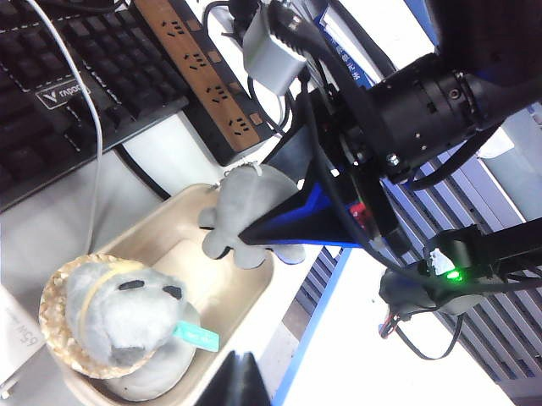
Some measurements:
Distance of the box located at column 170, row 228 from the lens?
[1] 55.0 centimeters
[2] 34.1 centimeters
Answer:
2
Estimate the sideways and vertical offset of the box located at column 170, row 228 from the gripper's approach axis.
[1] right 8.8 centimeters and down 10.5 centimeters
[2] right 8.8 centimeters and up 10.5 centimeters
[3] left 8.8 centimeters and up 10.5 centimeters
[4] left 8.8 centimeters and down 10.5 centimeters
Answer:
4
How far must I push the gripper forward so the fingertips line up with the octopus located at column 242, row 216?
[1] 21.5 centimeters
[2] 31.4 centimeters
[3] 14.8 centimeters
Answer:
3
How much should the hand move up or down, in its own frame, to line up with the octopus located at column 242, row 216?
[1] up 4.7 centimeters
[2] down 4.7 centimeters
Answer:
2
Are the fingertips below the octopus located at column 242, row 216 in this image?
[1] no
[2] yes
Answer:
2
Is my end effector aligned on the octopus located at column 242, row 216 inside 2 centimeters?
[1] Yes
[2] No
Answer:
2
